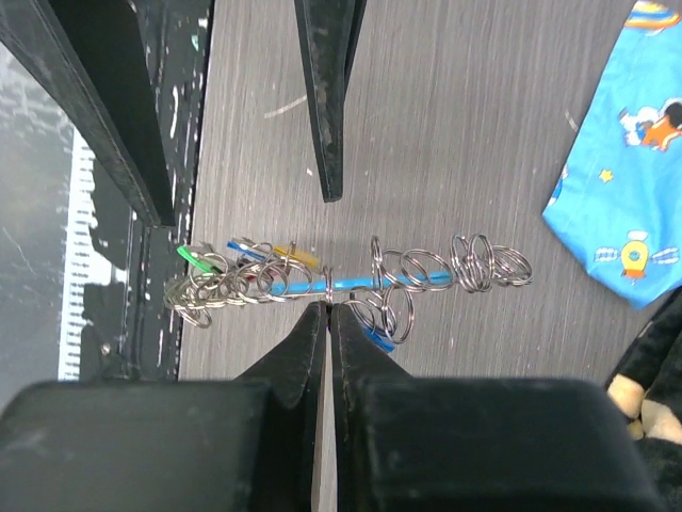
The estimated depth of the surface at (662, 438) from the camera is 0.361m.
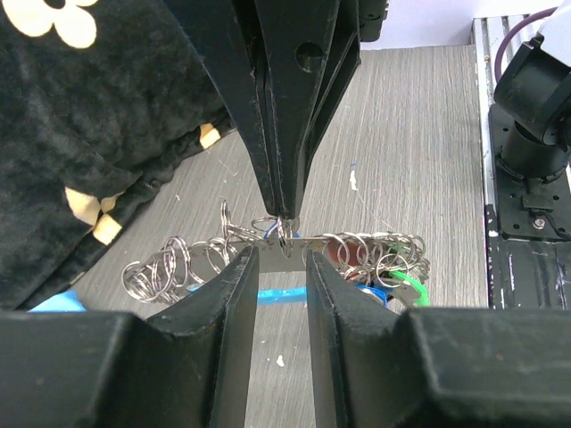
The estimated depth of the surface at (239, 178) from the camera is 0.497m.
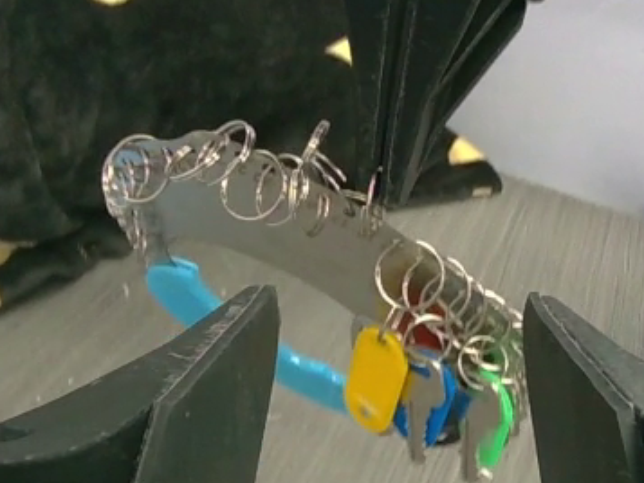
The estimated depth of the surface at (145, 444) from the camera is 0.076m.
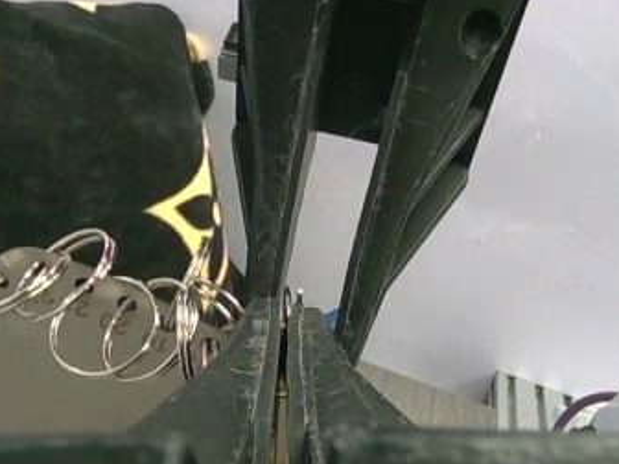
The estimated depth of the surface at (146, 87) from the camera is 0.584m.
